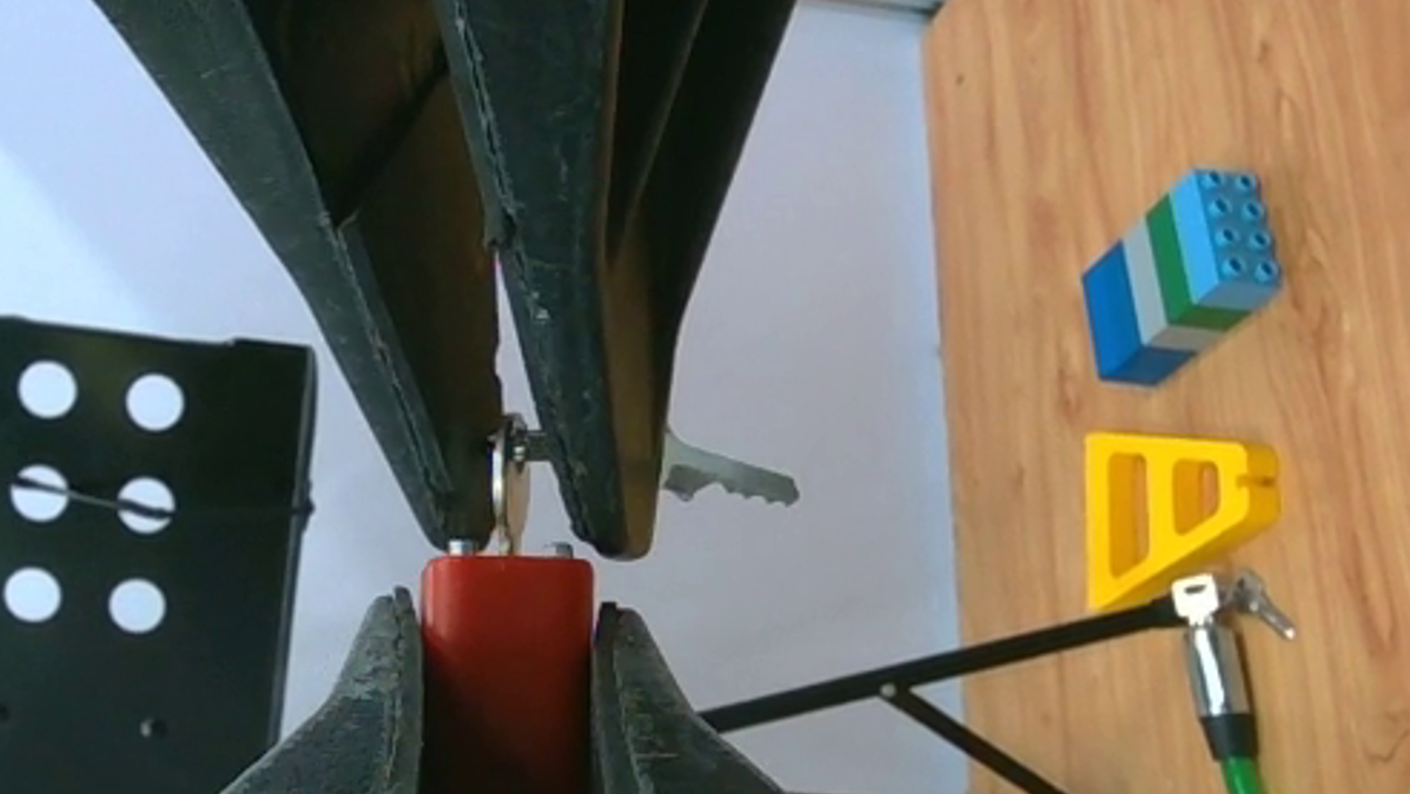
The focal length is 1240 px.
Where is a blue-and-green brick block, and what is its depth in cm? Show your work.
Position in the image: (1182, 279)
Edges: (1093, 340), (1265, 210)
Size in the image = √((1265 − 1093)² + (340 − 210)²) = 216 px
True size ≈ 10.1 cm
Depth = focal length × true size / size in the image = 1240 × 10.1 / 216 = 58.0 cm
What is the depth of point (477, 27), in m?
0.11
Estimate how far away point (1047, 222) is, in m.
0.76
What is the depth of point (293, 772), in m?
0.09
